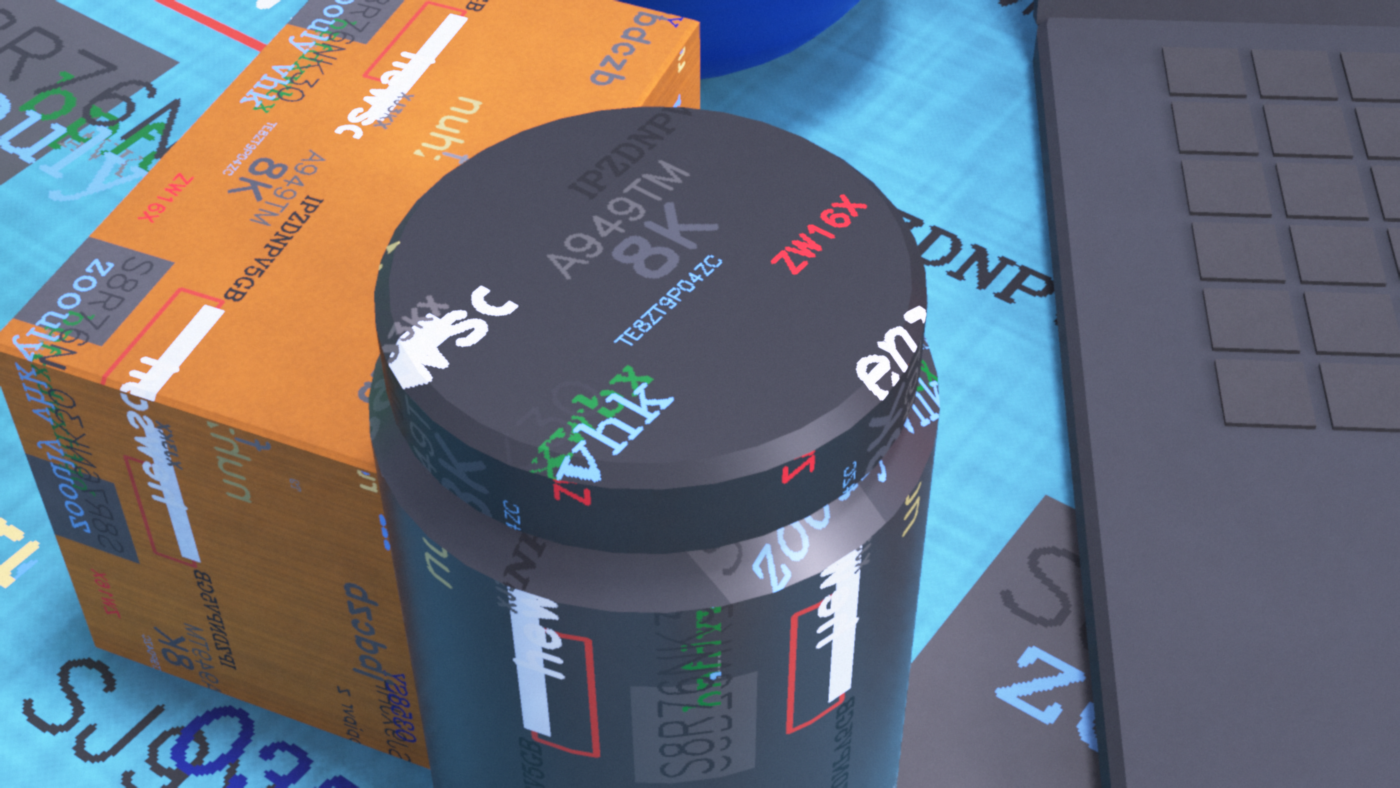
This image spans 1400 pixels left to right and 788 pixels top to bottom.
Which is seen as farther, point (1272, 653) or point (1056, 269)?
point (1056, 269)

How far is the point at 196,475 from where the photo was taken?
29.6 centimetres

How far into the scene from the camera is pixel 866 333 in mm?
234

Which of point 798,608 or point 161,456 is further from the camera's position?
point 161,456

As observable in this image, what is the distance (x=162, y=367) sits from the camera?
0.952ft

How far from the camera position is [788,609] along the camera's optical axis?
0.237 meters

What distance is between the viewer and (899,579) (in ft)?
0.836

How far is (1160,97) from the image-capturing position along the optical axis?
430mm

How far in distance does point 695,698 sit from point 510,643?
23 mm

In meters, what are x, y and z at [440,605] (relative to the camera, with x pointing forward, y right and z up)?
(0.248, -0.032, -0.026)

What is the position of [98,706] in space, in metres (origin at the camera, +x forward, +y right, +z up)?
(0.339, -0.100, -0.052)

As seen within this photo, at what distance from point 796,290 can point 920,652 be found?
0.123 metres

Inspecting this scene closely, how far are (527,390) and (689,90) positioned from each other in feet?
0.447

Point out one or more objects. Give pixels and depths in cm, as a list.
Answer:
- jar [656, 457]: 22.1 cm

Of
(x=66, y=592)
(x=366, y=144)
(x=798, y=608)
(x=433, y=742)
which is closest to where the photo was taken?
(x=798, y=608)

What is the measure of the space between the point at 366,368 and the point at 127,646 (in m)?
0.084

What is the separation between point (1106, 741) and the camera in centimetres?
32.1

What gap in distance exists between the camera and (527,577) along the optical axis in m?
0.234
